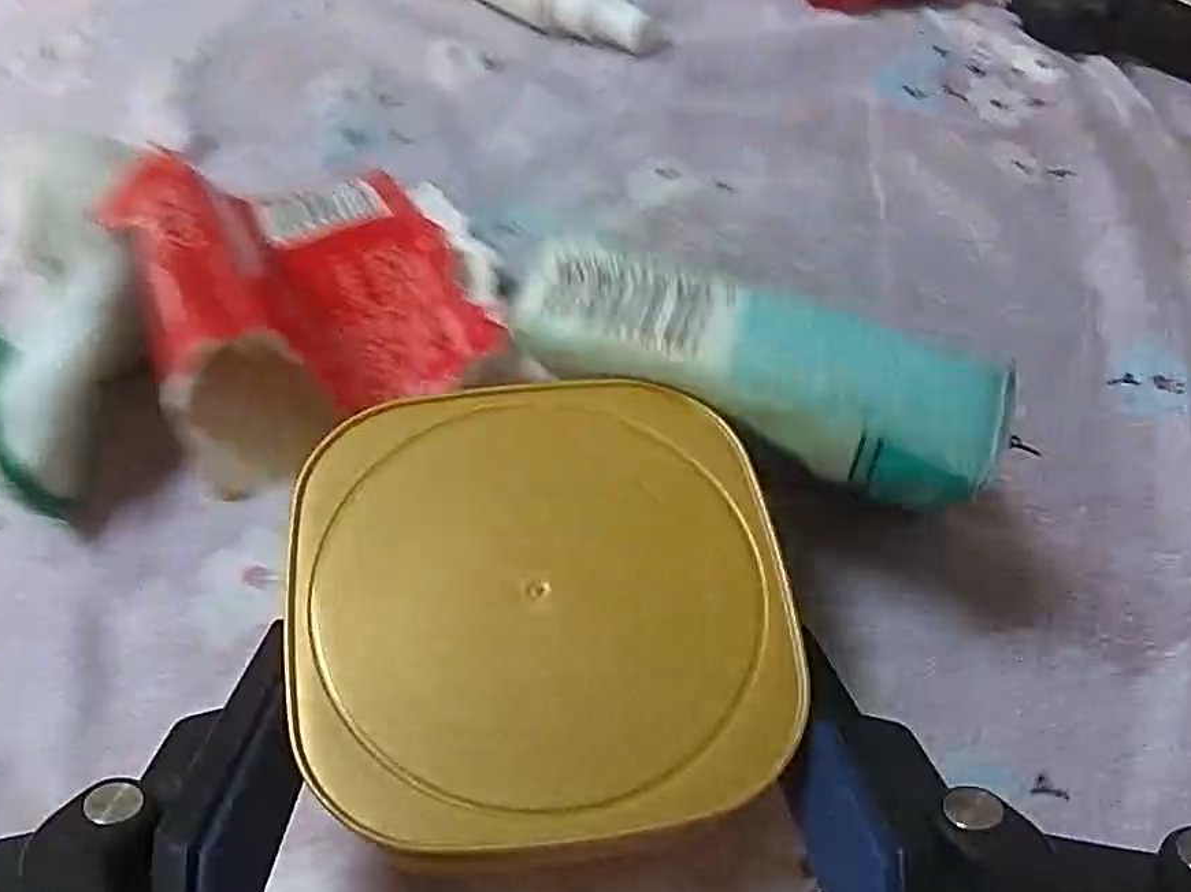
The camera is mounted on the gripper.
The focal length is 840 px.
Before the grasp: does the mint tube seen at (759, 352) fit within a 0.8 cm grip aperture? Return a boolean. false
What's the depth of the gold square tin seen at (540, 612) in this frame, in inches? 3.8 in
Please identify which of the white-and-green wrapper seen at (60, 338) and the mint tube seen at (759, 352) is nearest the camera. the mint tube
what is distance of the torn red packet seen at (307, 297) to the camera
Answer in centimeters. 16.1 cm
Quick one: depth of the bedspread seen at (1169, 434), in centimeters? 14.7 cm
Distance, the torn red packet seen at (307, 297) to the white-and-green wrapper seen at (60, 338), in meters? 0.054 m
